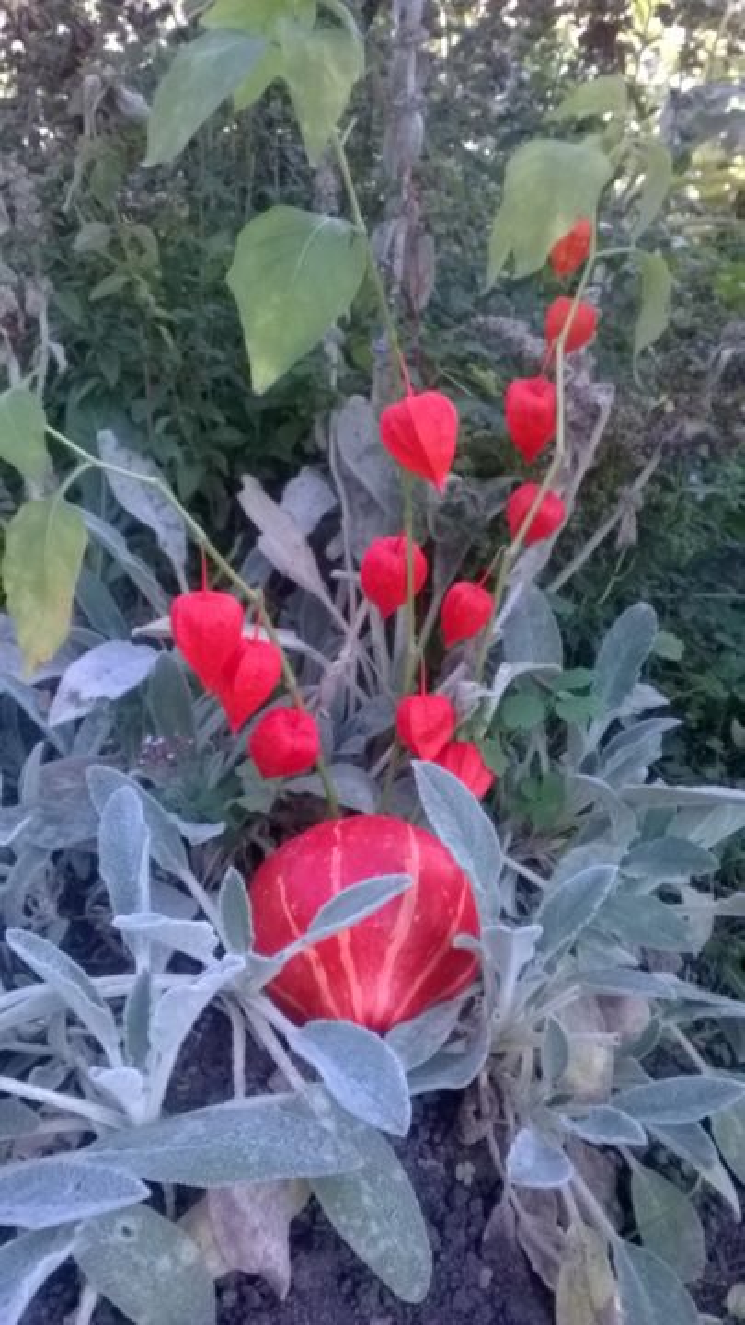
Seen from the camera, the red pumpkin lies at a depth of one hundred fifty-seven centimetres.
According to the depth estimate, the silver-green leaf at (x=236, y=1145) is one hundred thirty-nine centimetres from the camera.
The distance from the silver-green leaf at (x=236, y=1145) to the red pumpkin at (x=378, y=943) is twenty-two centimetres.
